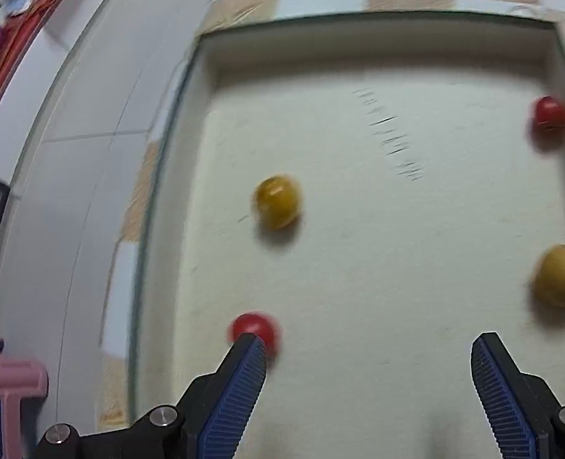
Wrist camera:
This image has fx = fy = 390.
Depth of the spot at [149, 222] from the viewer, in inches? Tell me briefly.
The spot at [149, 222] is at a depth of 7.2 in.

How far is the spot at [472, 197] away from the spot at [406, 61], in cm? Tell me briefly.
Taking depth into account, the spot at [472, 197] and the spot at [406, 61] are 9.1 cm apart.

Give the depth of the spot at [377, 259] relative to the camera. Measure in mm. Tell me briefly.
The spot at [377, 259] has a depth from the camera of 172 mm.

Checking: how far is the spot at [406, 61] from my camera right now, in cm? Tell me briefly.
The spot at [406, 61] is at a depth of 19.9 cm.

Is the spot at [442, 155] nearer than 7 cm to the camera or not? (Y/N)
N

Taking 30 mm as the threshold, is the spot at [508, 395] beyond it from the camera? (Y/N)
Y

